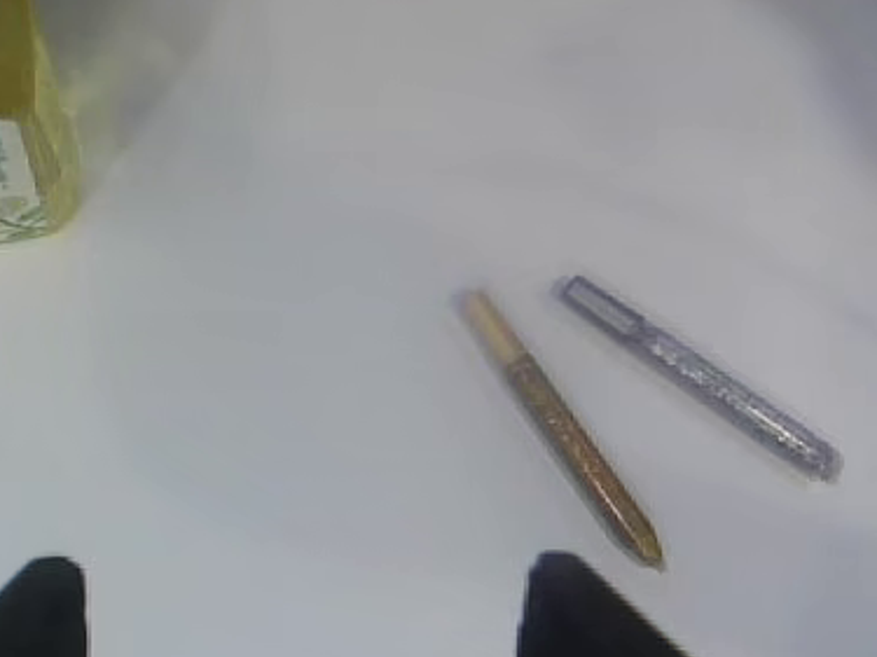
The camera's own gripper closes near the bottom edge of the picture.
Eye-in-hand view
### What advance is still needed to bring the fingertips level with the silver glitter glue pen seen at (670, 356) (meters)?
Projected onto the approach axis, the distance from the fingertips to the silver glitter glue pen seen at (670, 356) comes to 0.330m.

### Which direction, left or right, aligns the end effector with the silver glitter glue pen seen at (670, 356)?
With the gripper as reference, the silver glitter glue pen seen at (670, 356) sits to the right.

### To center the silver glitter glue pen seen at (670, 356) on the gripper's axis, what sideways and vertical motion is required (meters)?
The sideways and vertical offset from the gripper's axis to the silver glitter glue pen seen at (670, 356) is 0.151m right and 0.104m down.

